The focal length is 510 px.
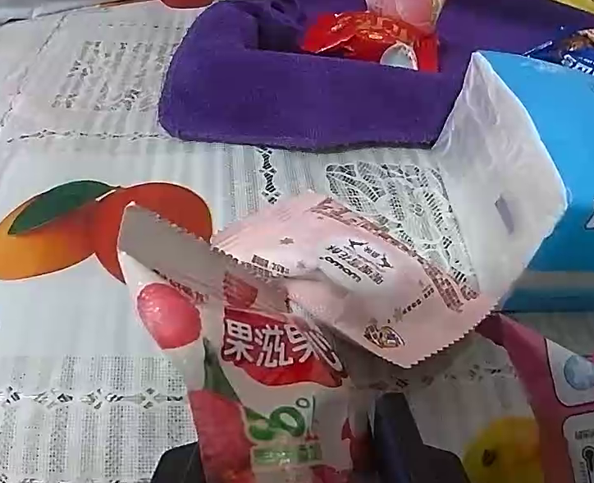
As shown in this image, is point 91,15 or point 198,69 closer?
point 198,69

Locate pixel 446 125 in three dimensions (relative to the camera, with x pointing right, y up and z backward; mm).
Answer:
(63, 50, -204)

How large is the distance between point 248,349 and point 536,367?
0.191 feet

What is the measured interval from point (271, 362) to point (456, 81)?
151mm

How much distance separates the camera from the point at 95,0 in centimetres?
31.1

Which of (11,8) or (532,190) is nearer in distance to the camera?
(532,190)

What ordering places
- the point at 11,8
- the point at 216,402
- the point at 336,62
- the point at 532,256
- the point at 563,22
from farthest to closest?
the point at 563,22 → the point at 11,8 → the point at 336,62 → the point at 532,256 → the point at 216,402

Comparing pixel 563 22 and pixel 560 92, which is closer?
pixel 560 92

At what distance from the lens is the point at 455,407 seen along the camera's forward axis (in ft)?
0.437

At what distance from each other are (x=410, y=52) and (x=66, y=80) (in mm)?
177

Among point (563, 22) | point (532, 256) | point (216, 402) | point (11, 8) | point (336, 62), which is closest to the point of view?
point (216, 402)

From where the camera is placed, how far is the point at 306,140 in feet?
0.659

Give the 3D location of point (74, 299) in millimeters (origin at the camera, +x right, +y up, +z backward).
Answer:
(-69, -17, -145)

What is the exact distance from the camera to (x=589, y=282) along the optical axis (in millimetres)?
145

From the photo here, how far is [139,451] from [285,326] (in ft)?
0.173

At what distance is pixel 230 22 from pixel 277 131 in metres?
0.055

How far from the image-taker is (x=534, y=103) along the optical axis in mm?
145

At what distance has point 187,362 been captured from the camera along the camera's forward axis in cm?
9.0

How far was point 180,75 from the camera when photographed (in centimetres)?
19.8

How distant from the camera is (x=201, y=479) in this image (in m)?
0.083

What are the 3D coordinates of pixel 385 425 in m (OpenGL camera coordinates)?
(0.018, -0.038, -0.100)

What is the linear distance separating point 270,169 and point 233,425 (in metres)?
0.125

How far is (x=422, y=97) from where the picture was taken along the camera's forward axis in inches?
7.74
